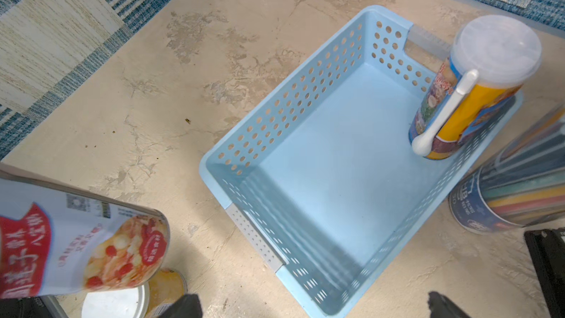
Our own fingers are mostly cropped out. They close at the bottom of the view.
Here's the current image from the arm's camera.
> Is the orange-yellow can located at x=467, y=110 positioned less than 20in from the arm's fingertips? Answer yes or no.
yes
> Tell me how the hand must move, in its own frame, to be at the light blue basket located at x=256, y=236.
left by 2.2in / down by 2.6in / forward by 4.8in
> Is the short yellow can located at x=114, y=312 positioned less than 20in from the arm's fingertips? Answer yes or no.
yes
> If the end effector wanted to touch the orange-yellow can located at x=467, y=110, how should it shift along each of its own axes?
right by 5.6in / up by 1.5in / forward by 6.5in
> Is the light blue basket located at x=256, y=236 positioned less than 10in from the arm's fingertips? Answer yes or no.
yes
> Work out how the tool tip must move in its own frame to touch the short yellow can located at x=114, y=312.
left by 7.8in / down by 5.2in / forward by 3.6in
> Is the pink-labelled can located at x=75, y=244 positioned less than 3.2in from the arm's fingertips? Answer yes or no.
no
